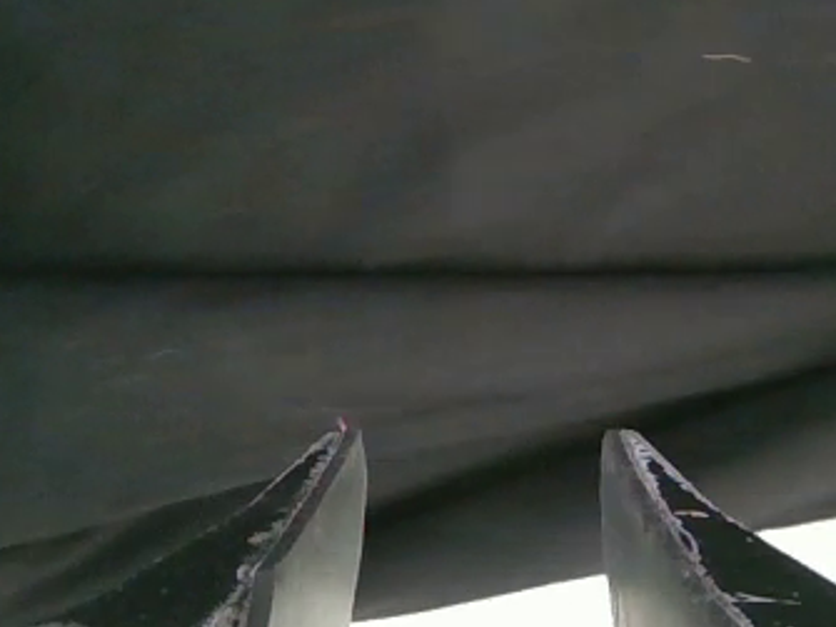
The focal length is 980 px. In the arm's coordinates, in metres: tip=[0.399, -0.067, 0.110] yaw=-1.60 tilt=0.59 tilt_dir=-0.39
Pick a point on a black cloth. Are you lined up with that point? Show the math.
Black cloth: pixel (784, 106)
Going straight down, the gripper lands at: (393, 288)
Error right in the image ≈ 0.100 m
Error up in the image ≈ 0.041 m
Image right, in the arm's axes = (cos(yaw), sin(yaw)) = (cos(-1.60), sin(-1.60)) = (-0.029, -1.000)
Image up, in the arm's axes = (-sin(yaw), cos(yaw)) = (1.000, -0.029)
Move = error right · image right + error up · image up = 0.100 · (-0.029, -1.000) + 0.041 · (1.000, -0.029) = (0.038, -0.101) m
New position = tip + move = (0.399, -0.067) + (0.038, -0.101) = (0.437, -0.168) m
Distance to move = √(0.038² + (-0.101)²) = 0.108 m
Lined up (within 0.02 m)? 0.108 ≥ 0.02, so no
